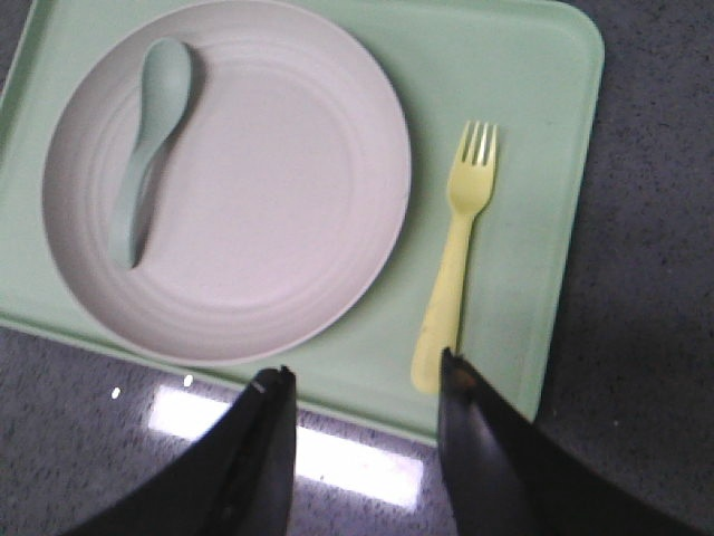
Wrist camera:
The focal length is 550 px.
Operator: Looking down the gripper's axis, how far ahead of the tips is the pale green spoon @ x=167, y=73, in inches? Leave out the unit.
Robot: 10.7
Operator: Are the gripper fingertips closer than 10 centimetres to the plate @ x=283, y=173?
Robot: no
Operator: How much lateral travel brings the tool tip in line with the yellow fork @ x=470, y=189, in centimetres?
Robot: right 6.3
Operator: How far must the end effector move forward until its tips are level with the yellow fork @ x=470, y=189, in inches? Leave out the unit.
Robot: 8.4
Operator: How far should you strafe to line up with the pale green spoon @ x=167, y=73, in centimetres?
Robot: left 12.3
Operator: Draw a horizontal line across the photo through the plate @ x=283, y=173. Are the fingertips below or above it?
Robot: below
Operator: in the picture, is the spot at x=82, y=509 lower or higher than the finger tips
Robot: lower
